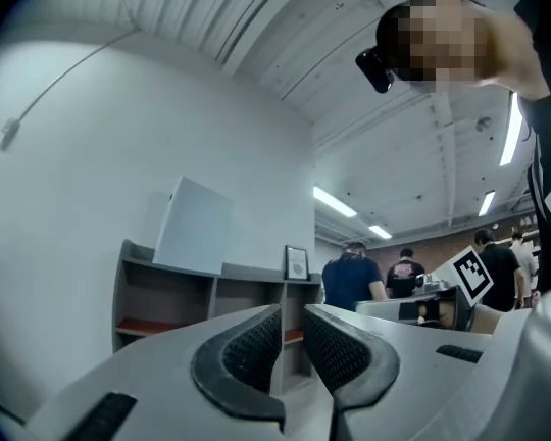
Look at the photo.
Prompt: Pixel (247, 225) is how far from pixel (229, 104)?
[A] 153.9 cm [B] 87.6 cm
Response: B

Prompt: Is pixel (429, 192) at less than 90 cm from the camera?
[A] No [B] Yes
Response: A

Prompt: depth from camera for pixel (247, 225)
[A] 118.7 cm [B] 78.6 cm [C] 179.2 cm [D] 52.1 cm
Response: B

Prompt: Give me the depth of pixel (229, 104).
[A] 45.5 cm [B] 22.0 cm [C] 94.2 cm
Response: C

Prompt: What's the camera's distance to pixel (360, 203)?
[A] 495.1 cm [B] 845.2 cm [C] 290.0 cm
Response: C

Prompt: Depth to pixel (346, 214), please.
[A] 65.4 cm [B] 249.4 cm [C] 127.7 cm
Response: B

